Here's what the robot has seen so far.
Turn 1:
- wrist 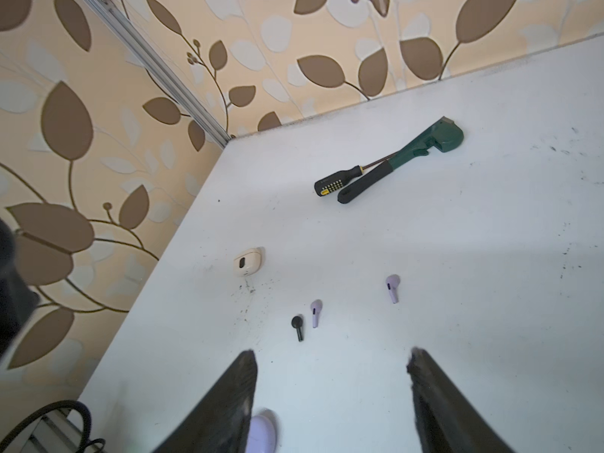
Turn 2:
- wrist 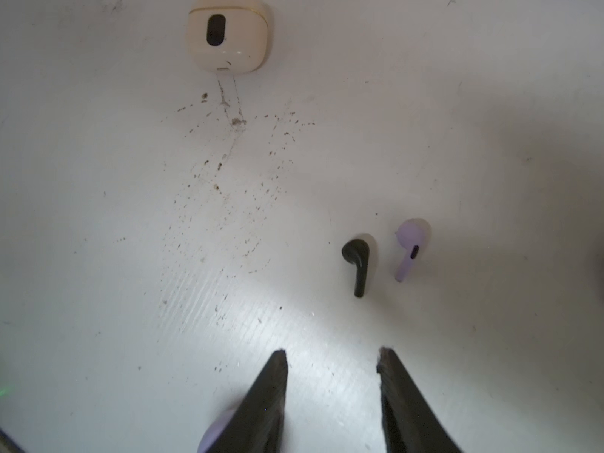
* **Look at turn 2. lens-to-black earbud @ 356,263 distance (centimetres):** 15.0
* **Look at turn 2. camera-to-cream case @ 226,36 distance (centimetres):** 16.3
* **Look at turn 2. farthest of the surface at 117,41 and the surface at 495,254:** surface at 117,41
